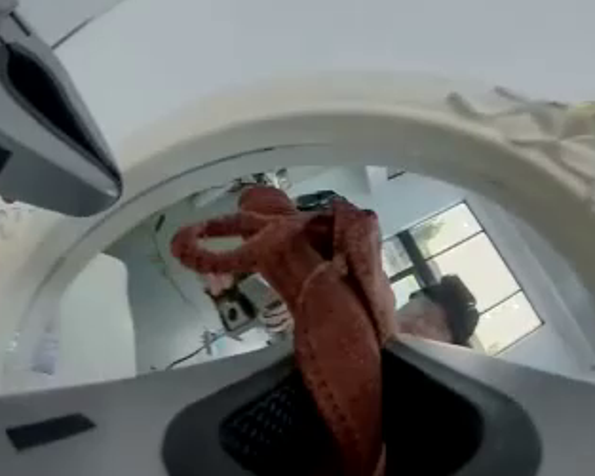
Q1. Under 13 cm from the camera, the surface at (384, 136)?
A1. no

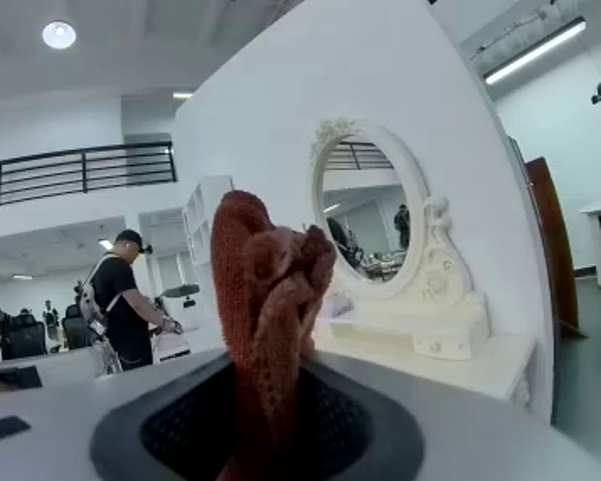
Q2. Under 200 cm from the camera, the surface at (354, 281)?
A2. yes

